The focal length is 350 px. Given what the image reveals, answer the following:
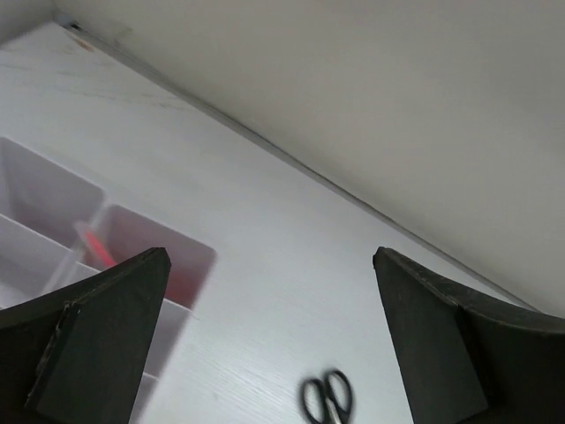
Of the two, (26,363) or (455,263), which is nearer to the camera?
(26,363)

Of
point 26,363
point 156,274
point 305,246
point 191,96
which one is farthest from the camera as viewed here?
point 191,96

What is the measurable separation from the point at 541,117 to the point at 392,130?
0.165 meters

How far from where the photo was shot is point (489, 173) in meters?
0.458

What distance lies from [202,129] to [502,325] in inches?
19.70

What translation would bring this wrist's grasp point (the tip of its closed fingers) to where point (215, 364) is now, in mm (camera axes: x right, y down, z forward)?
(-67, 140, 214)

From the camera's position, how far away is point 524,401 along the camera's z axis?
0.062 metres

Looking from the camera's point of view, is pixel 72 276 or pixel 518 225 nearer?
pixel 72 276

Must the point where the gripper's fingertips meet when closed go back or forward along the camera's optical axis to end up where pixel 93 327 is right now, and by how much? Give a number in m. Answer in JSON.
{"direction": "back", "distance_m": 0.058}

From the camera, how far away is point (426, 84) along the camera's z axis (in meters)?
0.405

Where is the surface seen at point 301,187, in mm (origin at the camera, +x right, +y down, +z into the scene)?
(25, -45, 530)

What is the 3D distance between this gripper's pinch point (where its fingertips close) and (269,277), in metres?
0.293

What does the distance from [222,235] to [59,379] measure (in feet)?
1.194

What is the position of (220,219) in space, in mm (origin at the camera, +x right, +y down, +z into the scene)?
(-84, 3, 451)

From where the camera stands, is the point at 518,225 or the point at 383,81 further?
the point at 518,225

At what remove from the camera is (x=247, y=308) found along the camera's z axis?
15.97 inches

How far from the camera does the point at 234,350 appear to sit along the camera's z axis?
0.378 m

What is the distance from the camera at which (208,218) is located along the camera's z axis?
445 mm

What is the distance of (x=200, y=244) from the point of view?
0.279 m

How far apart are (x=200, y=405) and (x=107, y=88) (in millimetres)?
429

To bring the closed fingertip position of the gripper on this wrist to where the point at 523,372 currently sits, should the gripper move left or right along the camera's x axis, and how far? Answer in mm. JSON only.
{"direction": "right", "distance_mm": 47}

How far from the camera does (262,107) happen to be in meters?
0.522

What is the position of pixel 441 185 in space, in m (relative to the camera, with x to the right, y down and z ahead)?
(0.229, -0.045, 0.501)

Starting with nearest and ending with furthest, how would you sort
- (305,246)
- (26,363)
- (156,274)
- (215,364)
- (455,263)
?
(26,363) → (156,274) → (215,364) → (305,246) → (455,263)

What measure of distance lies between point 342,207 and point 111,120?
1.155ft

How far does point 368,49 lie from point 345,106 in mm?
81

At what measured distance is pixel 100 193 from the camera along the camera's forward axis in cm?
27.0
